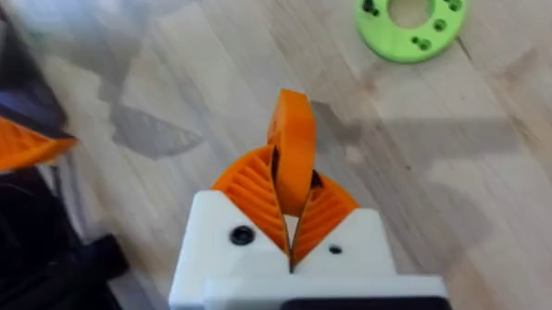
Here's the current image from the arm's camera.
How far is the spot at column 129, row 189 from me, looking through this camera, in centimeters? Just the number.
37.7
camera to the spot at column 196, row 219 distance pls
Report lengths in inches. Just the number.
5.9
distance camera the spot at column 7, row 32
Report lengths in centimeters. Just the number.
38.3
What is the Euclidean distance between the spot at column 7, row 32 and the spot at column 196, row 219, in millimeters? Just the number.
388
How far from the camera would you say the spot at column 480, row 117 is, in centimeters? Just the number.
28.9
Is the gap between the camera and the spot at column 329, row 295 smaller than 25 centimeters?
yes
